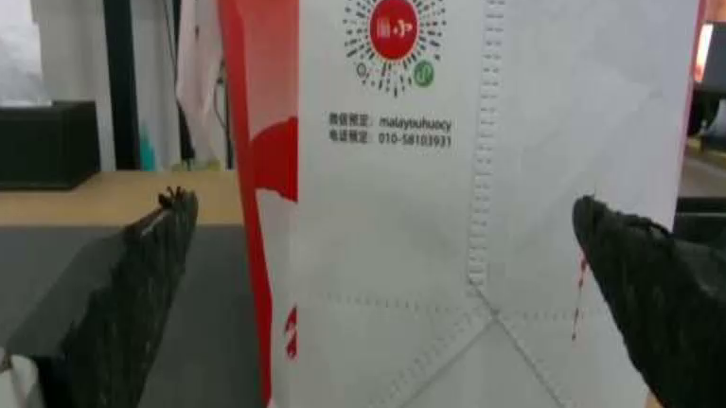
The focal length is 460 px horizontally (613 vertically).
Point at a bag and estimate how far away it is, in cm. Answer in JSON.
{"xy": [459, 46], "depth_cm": 21.7}
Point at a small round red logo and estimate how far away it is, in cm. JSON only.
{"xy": [393, 18], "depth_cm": 21.8}
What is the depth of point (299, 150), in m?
0.230
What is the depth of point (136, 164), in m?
1.004
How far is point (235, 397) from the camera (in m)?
0.329
